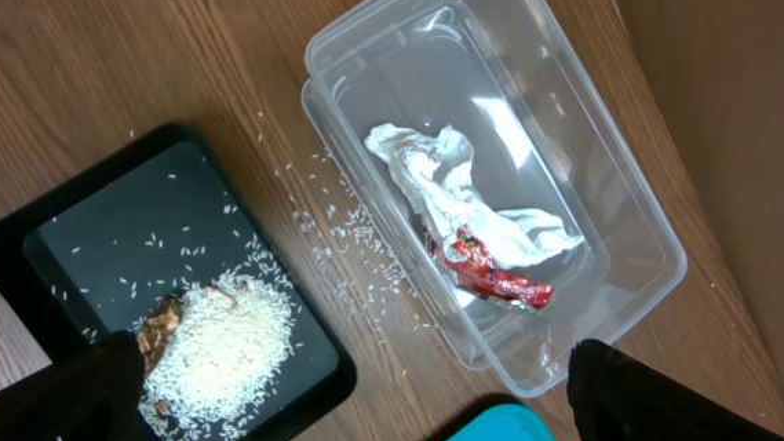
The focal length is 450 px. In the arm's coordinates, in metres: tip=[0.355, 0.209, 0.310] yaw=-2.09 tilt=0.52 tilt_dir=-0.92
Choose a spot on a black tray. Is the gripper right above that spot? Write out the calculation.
Black tray: at (68, 245)
Going straight down, the gripper lands at: (282, 241)
Gap right in the picture ≈ -0.176 m
Gap up in the picture ≈ -0.003 m
Picture right, in the arm's axes = (cos(yaw), sin(yaw)) = (cos(-2.09), sin(-2.09)) = (-0.496, -0.868)
Picture up, in the arm's axes = (-sin(yaw), cos(yaw)) = (0.868, -0.496)
Move = gap right × picture right + gap up × picture up = -0.176 × (-0.496, -0.868) + (-0.003) × (0.868, -0.496) = (0.085, 0.154) m
Target = tip + move = (0.355, 0.209) + (0.085, 0.154) = (0.440, 0.363) m
Length of the move = √(0.085² + 0.154²) = 0.176 m
Lined up (within 0.02 m)? 0.176 ≥ 0.02, so no
